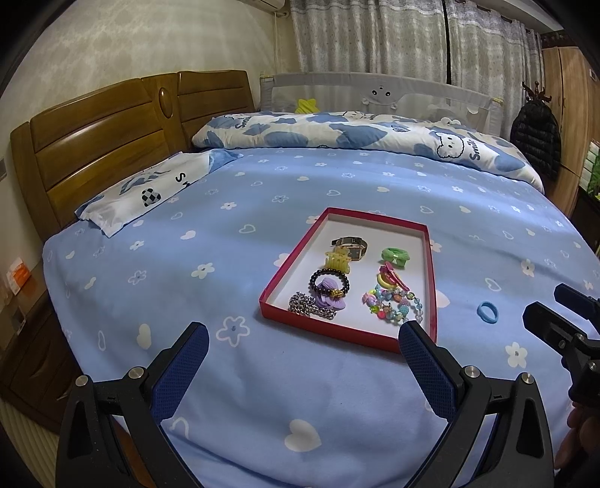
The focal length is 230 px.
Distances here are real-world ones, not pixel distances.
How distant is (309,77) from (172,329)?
188.0cm

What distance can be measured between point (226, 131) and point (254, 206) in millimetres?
873

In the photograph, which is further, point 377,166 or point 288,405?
point 377,166

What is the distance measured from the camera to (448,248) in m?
0.401

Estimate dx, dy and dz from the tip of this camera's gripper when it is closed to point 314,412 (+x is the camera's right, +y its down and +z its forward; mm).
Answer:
(11, 119, 62)

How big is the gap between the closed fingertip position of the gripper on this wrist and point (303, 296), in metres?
0.187

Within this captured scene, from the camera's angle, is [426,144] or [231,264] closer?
[231,264]

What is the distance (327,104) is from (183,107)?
3.493 ft

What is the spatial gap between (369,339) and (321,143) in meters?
1.010

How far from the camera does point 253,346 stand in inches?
9.97

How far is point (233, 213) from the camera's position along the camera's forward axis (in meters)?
0.556

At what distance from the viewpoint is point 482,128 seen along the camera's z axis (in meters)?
1.143

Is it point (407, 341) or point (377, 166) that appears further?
point (377, 166)

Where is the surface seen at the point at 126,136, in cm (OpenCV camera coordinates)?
(-85.0, -57.6, 75.8)

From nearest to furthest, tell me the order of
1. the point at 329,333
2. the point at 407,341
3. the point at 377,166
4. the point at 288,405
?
the point at 407,341 → the point at 288,405 → the point at 329,333 → the point at 377,166

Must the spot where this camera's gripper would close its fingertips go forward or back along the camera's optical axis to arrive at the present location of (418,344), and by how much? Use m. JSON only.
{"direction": "back", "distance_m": 0.041}

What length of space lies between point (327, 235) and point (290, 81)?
1.705 metres

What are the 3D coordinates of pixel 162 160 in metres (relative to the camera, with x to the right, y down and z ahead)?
(-0.754, -0.515, 0.992)

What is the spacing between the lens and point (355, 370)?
22.6 cm

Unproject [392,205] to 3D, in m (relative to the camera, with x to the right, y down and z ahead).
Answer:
(0.223, -0.127, 0.541)

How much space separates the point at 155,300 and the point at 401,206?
57.4 cm

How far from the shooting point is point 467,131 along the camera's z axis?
3.192 ft

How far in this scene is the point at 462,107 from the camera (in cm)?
111.9

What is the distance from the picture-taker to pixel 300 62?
179.9 centimetres

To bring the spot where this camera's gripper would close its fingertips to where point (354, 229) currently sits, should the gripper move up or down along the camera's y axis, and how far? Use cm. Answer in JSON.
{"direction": "up", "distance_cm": 9.0}

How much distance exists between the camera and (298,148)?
1.035m

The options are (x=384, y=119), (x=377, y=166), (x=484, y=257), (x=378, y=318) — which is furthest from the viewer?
(x=384, y=119)
